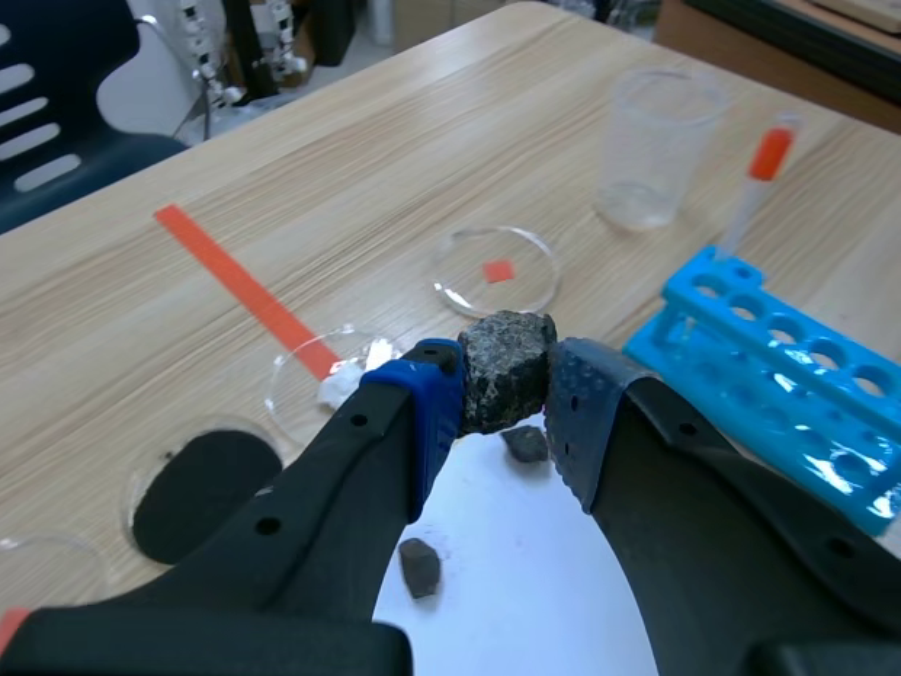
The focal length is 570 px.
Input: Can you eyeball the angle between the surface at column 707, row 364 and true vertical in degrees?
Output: 83
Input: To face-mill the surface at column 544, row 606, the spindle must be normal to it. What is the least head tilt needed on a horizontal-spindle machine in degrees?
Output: 90
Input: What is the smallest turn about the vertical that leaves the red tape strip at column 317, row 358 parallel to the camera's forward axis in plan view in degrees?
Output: 45
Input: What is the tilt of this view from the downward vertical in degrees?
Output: 39
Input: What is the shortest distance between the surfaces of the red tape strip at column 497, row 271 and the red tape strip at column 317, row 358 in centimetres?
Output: 12.3
